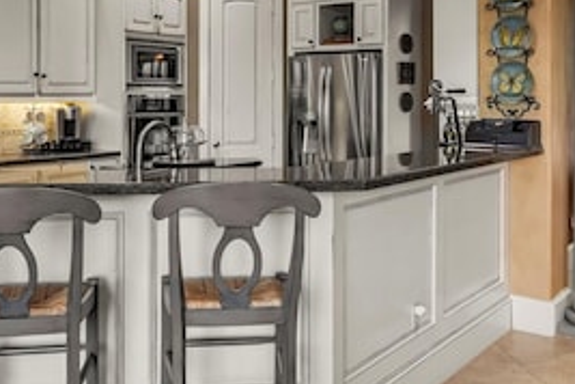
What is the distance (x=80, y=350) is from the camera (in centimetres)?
227

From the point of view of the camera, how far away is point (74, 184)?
7.56 feet

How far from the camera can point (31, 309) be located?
2.14m

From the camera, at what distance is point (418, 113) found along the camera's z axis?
5.92 m

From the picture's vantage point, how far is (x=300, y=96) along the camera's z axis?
19.7 feet

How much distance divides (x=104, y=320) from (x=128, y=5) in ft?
11.7

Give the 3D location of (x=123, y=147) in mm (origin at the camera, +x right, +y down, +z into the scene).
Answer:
(-1305, -357, 5634)

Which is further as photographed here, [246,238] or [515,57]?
[515,57]

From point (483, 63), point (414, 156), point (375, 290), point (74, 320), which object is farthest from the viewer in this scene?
point (483, 63)

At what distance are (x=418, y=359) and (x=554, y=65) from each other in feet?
5.98

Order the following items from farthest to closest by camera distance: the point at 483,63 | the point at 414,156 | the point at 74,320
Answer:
the point at 483,63 > the point at 414,156 > the point at 74,320

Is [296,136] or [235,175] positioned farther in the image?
[296,136]

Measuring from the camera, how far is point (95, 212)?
78.5 inches

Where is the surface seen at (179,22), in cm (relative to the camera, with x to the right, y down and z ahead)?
(-92, -144, 595)

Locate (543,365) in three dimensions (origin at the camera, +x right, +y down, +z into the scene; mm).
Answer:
(1238, 822, 3759)

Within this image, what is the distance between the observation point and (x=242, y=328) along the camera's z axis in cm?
264

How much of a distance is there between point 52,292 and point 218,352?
652 mm

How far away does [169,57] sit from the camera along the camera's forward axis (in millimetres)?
5897

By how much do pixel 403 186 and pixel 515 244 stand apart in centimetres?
144

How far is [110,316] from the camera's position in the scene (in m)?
2.52

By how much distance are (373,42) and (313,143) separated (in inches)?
38.7

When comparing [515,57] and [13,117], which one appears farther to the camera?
[13,117]

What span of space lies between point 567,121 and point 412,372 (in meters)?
1.91
